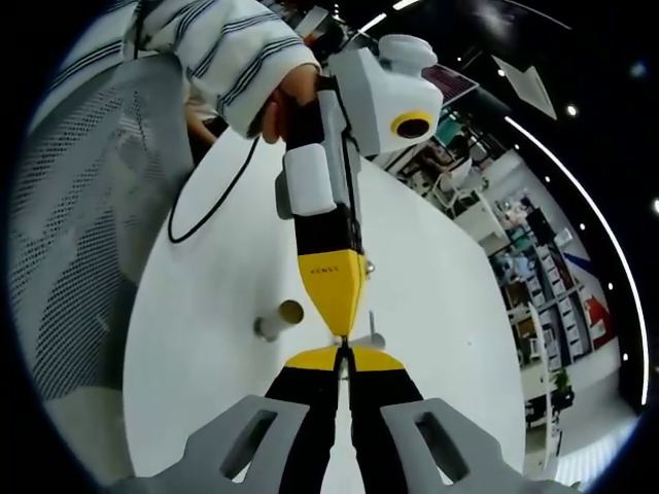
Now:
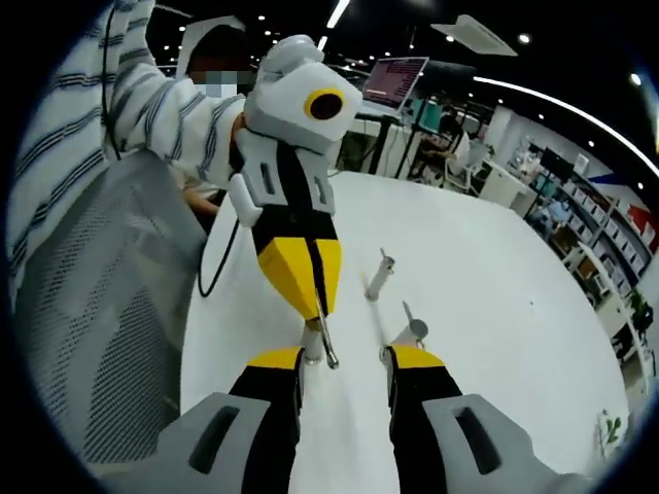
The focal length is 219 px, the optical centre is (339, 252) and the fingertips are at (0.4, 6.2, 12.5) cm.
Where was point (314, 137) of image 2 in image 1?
[374, 143]
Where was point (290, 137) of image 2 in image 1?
[359, 130]
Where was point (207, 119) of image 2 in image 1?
[254, 48]
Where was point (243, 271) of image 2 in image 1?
[223, 228]
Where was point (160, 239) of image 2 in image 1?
[143, 149]
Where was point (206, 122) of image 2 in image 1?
[251, 51]
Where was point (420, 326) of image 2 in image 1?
[380, 341]
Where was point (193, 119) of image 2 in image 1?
[236, 40]
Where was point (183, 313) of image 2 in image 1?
[145, 248]
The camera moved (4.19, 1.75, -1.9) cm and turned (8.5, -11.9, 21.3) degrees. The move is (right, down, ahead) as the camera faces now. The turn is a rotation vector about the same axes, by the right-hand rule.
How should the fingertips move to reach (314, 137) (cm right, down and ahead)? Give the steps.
Match in image 1: (374, 143)
Lens distortion: small
Without the rotation = (374, 143) rotated by (-8.5, 11.9, -21.3) degrees = (382, 164)
Disparity in x = 382 - 314 = 68 px
Pixels from centre = 382 - 339 = 43 px
Depth = (focal length * move right - pixels from centre * move ahead) / disparity = (219 * 4.19 - 43 * (-1.9)) / 68 = (917.61 - (-81.7)) / 68 = 999.31 / 68 = 14.7 cm
Right of the camera ≈ -1.9 cm
Down from the camera ≈ -8.6 cm
From the fingertips = (right, down, depth) - fingertips = (-1.9, -8.6, 14.7) - (0.4, 6.2, 12.5) = (-2.3, -14.8, 2.2) cm
Would closing now pinch that exact spot? no
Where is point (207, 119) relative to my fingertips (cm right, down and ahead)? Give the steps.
Match in image 1: (254, 48)
Lens distortion: large, but it has little effect on this depth
Without the rotation = (254, 48) rotated by (-8.5, 11.9, -21.3) degrees = (258, 142)
Disparity in x = 258 - 207 = 51 px
Pixels from centre = 258 - 339 = -81 px
Depth = (focal length * move right - pixels from centre * move ahead) / disparity = (219 * 4.19 - (-81) * (-1.9)) / 51 = (917.61 - 153.9) / 51 = 763.71 / 51 = 15.0 cm
Right of the camera ≈ -12.4 cm
Down from the camera ≈ -12.4 cm
From the fingertips = (right, down, depth) - fingertips = (-12.4, -12.4, 15.0) - (0.4, 6.2, 12.5) = (-12.8, -18.6, 2.5) cm
Would closing now pinch that exact spot? no
